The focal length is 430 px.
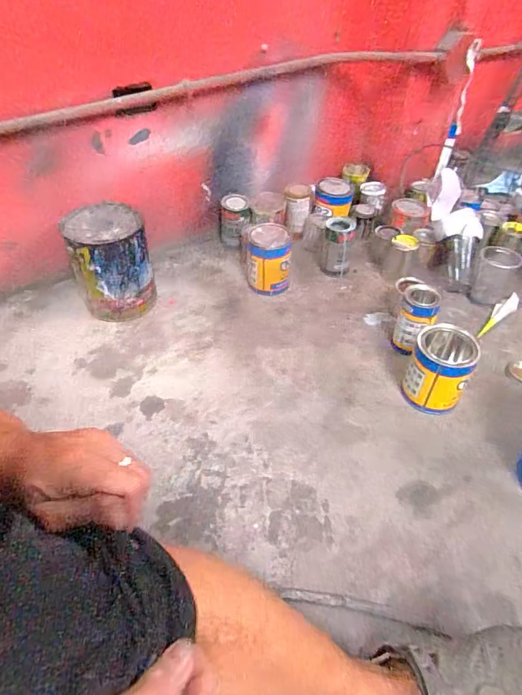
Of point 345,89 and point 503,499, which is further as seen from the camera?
point 345,89

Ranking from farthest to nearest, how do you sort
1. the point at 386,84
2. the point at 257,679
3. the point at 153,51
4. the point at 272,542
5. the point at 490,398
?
the point at 386,84, the point at 153,51, the point at 490,398, the point at 272,542, the point at 257,679

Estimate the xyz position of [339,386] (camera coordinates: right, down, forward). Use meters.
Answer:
(0.153, 0.075, 0.830)

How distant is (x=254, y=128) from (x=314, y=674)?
3.564ft

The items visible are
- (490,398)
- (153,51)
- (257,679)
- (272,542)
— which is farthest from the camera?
(153,51)

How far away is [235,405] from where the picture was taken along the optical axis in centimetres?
79.9

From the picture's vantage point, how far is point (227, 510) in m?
0.656

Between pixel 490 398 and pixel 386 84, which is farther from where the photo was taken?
pixel 386 84

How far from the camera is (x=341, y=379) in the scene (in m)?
0.842

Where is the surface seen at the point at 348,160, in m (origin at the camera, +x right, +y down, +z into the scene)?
(0.252, -0.538, 1.227)

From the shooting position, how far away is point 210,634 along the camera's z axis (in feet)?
0.973

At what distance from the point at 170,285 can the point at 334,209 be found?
478 millimetres

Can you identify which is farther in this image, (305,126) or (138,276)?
(305,126)

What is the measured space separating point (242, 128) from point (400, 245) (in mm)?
476

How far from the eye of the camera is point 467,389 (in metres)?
0.826

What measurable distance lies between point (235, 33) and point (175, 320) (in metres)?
0.628

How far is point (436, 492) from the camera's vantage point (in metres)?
0.668

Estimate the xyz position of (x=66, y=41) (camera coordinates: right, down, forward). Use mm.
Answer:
(-358, -563, 786)

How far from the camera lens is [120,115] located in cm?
86.8

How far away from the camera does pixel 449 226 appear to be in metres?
0.993

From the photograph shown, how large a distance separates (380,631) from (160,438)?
17.01 inches

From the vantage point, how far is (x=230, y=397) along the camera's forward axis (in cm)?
81.1

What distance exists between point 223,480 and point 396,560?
28.0 cm
